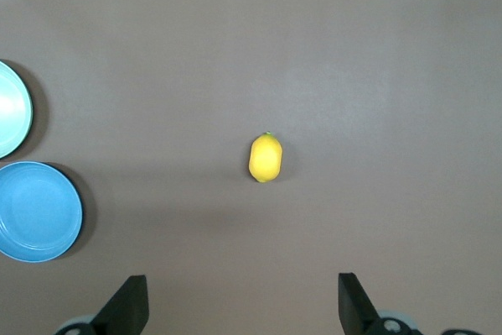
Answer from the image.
Q1. Distance the end effector must still advance to draw even with the lemon near (266,152)? Report lengths in centimetres.
A1. 41.1 cm.

Q2. Do I correct left or right to get aligned with the lemon near (266,152)?
A2. Right.

Q3. Is moving up or moving down in the wrist cam view what aims the gripper at the lemon near (266,152)?
A3. Up.

